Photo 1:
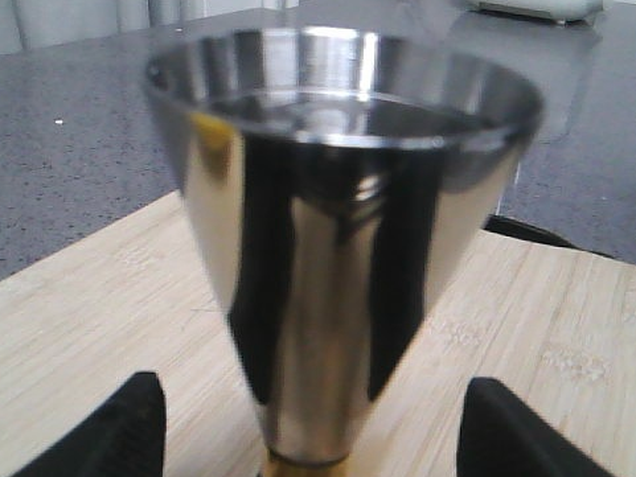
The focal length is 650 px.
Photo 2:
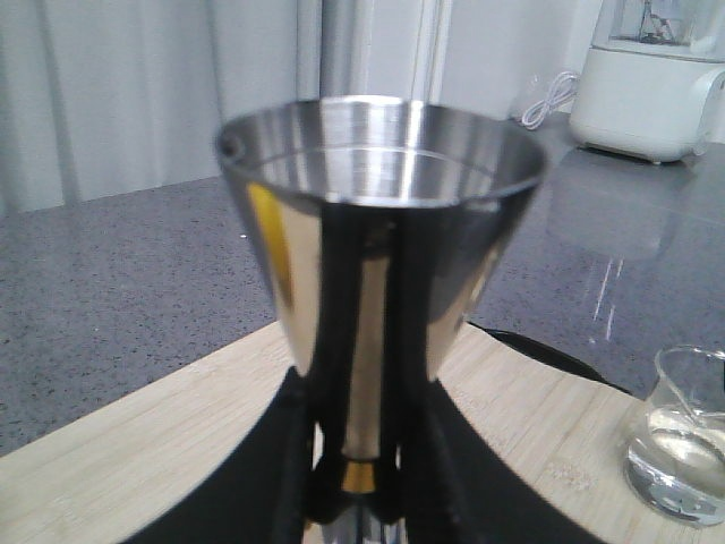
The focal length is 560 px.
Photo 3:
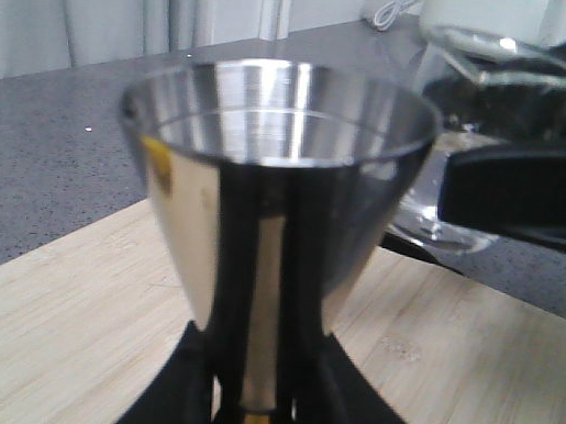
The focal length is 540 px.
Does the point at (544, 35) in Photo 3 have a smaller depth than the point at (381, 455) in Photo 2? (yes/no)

No

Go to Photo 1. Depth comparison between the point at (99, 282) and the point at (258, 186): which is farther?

point at (99, 282)

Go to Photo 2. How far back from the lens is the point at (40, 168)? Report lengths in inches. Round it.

21

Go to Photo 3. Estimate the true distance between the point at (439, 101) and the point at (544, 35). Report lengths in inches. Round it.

33

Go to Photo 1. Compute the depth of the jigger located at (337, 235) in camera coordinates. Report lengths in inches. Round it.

3

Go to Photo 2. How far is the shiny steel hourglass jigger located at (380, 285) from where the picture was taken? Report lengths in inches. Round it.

3

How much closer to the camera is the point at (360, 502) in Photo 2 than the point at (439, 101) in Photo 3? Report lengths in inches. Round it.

4

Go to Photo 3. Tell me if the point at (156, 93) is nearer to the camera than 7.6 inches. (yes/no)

Yes

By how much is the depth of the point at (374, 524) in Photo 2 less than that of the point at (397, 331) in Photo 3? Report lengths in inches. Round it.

7

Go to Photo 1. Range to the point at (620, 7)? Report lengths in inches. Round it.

43

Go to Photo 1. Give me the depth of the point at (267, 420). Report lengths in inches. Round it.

4

